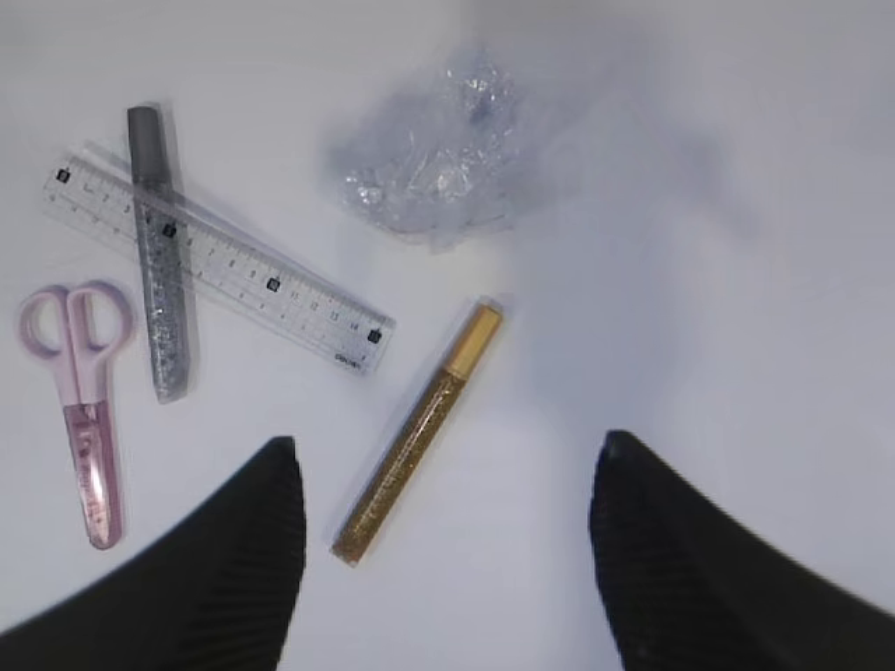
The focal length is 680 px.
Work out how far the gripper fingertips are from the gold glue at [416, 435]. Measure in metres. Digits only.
0.179
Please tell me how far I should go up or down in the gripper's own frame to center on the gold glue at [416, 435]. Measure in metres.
down: 0.099
